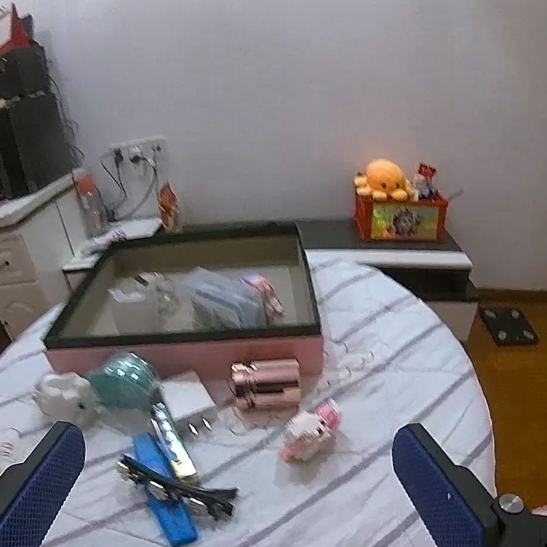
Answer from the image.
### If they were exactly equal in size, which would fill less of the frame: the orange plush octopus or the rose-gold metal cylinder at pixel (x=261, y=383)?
The orange plush octopus.

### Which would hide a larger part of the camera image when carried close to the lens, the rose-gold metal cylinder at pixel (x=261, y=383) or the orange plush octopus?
The orange plush octopus.

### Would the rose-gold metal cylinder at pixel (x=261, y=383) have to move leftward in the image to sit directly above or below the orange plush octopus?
No.

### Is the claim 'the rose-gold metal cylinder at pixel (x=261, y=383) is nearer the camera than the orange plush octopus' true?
Yes.

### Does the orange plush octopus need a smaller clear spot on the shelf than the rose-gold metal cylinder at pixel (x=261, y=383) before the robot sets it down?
No.

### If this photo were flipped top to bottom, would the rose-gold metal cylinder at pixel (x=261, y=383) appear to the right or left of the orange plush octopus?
Left.

